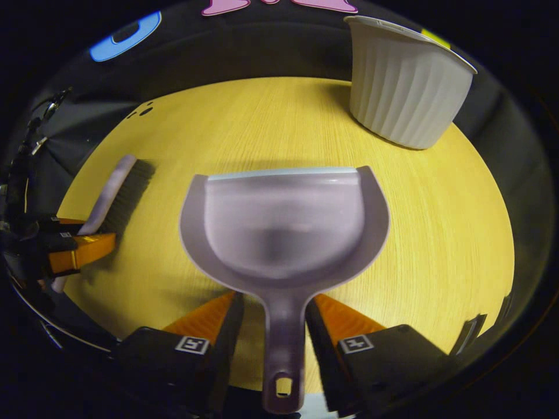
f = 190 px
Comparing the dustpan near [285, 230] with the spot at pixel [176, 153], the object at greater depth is the spot at pixel [176, 153].
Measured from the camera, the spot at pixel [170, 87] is 389mm away.
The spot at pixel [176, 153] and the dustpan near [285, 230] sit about 251mm from each other.
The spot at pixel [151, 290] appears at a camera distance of 175mm.
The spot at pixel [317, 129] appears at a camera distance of 273mm.
